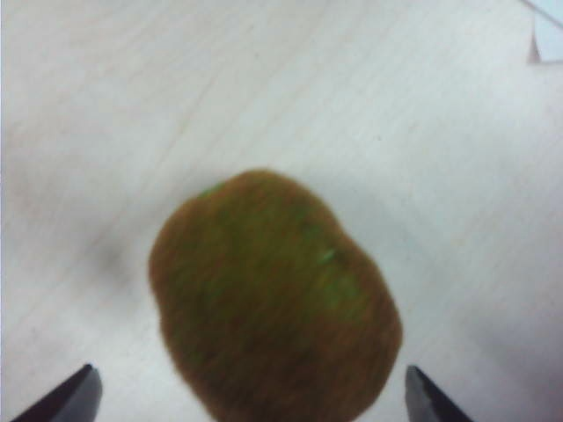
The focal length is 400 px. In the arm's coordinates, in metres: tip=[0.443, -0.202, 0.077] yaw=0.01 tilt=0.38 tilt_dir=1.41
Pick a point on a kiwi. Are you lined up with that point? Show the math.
Kiwi: pixel (274, 294)
Where the gripper would land: (250, 354)
Error right in the image ~ 0.005 m
Error up in the image ~ 0.016 m
Image right, in the arm's axes = (cos(yaw), sin(yaw)) = (cos(0.01), sin(0.01)) = (1.000, 0.010)
Image up, in the arm's axes = (-sin(yaw), cos(yaw)) = (-0.010, 1.000)
Move = error right * image right + error up * image up = 0.005 * (1.000, 0.010) + 0.016 * (-0.010, 1.000) = (0.005, 0.016) m
New position = tip + move = (0.443, -0.202) + (0.005, 0.016) = (0.448, -0.186) m
Distance to move = sqrt(0.005**2 + 0.016**2) = 0.017 m
Lined up (within 0.02 m)? 0.017 < 0.02, so yes
